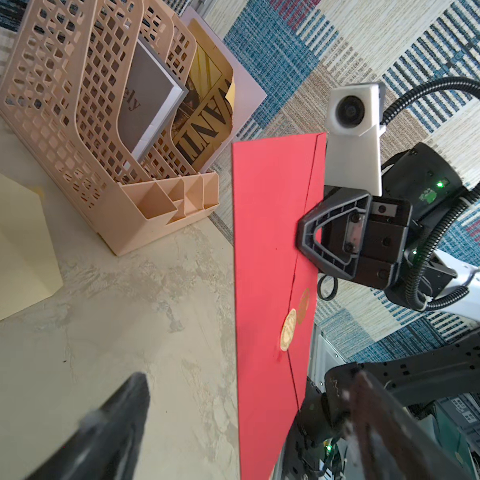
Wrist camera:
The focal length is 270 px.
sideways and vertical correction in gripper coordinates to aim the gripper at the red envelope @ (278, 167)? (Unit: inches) 0.5 in to the right, then 2.2 in up
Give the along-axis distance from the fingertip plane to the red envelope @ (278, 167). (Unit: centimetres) 6.4 cm
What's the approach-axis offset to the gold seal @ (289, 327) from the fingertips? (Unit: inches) 2.8 in
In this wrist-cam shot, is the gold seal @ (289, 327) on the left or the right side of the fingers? right
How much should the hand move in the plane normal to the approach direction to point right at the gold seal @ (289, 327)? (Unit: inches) 0.9 in to the right, then 1.8 in down
